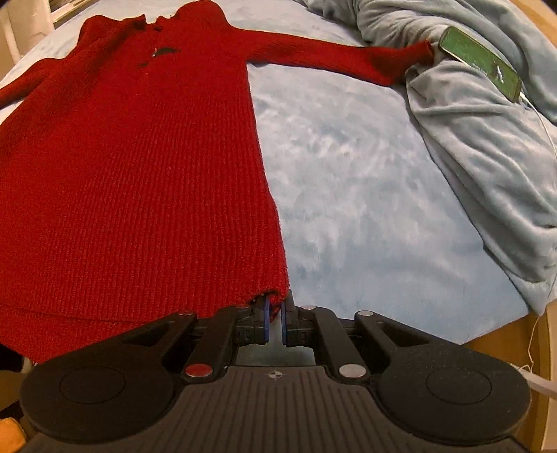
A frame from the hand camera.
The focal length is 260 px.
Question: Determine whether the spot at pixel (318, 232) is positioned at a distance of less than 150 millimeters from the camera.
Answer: No.

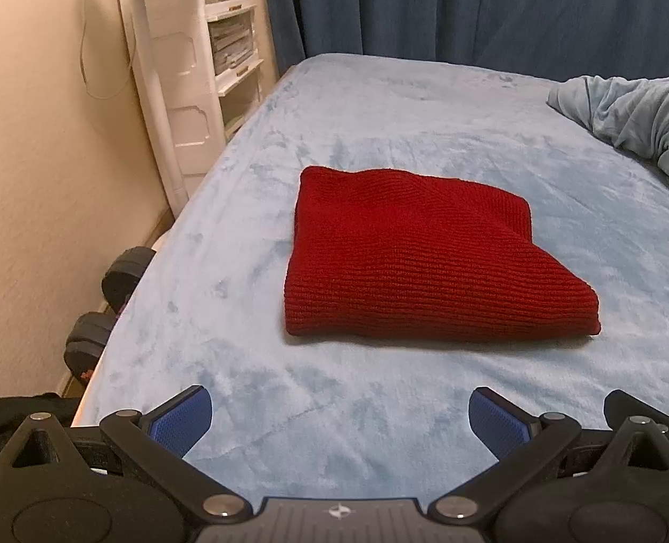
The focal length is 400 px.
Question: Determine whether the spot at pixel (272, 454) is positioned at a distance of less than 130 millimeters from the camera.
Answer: No.

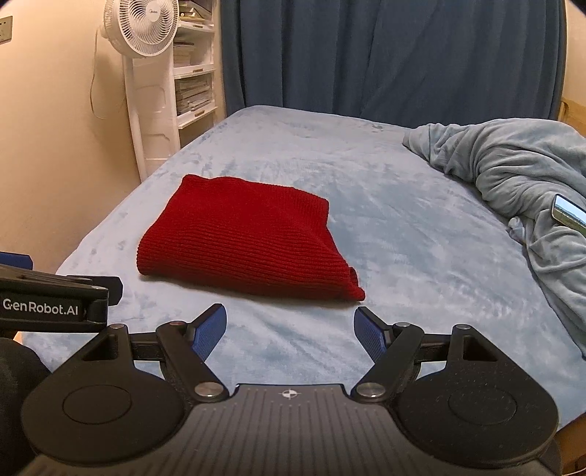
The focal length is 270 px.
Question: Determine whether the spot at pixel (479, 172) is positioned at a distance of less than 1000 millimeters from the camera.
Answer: Yes.

